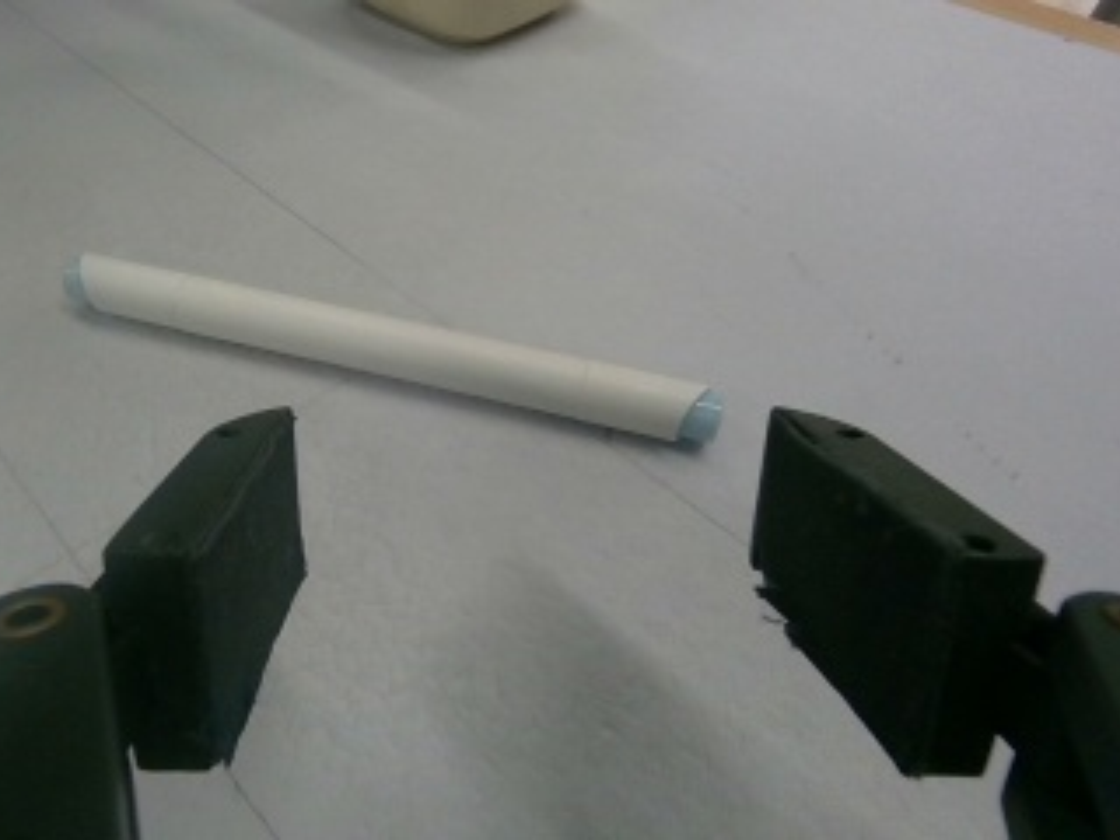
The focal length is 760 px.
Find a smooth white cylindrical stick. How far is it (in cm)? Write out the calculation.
Position in the image: (607, 393)
Endpoints: (66, 279), (720, 419)
Span in the image = √((720 − 66)² + (419 − 279)²) = 669 px
Actual span ≈ 14.6 cm
Distance = focal length × actual span ÷ span in the image = 760 × 14.6 ÷ 669 = 16.6 cm
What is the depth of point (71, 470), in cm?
15.0
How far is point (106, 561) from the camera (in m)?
0.067
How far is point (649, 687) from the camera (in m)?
0.127
